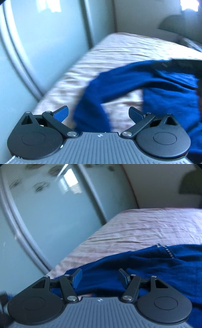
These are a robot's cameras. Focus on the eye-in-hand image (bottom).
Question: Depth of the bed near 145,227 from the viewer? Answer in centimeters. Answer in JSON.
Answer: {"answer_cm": 37.5}

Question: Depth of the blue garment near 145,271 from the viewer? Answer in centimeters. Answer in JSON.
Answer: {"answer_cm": 20.7}

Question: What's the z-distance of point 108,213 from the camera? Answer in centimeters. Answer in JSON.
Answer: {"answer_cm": 97.5}

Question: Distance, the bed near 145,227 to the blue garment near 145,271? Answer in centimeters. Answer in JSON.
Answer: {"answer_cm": 24.2}

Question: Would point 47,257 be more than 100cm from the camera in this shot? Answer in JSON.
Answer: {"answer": false}

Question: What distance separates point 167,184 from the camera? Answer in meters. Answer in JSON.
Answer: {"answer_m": 0.787}

